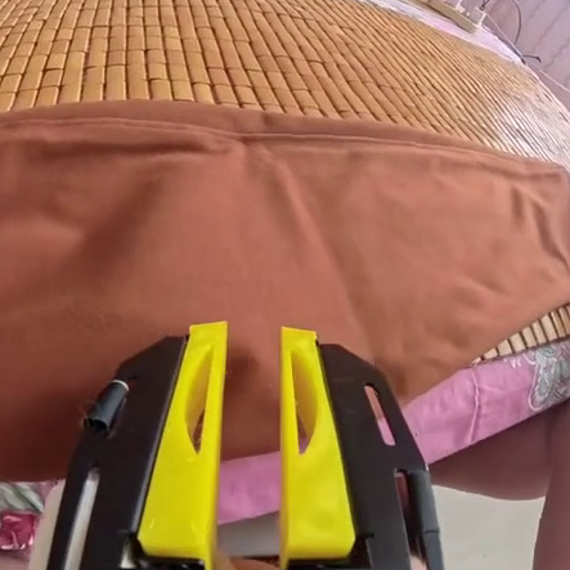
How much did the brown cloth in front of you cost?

I can't tell its price from the photo.

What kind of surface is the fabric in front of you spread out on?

A mat of small bamboo-like tiles

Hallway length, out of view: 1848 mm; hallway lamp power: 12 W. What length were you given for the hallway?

1848 mm

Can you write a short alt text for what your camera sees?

A gripper with yellow fingertips reaches over a brown piece of fabric laid on a tiled mat.

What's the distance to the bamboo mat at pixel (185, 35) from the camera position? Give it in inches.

Roughly 15.6 inches.

